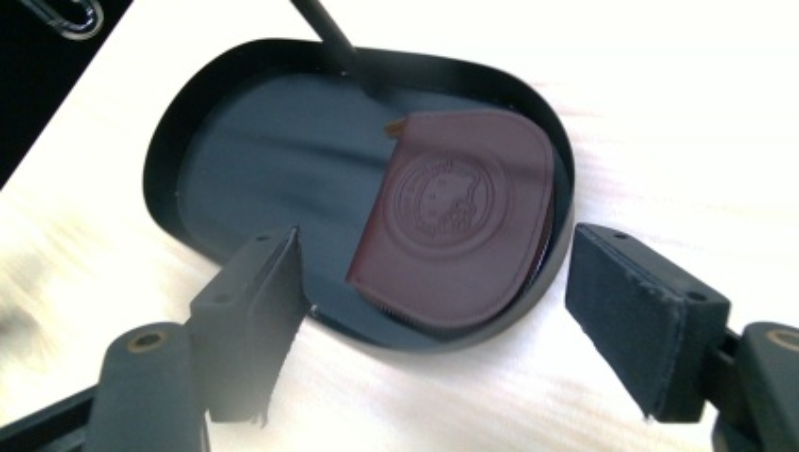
Can I get the width of the brown pouch near 445,264, in millimeters?
Answer: 84
the depth at the brown pouch near 445,264, in millimeters?
Answer: 180
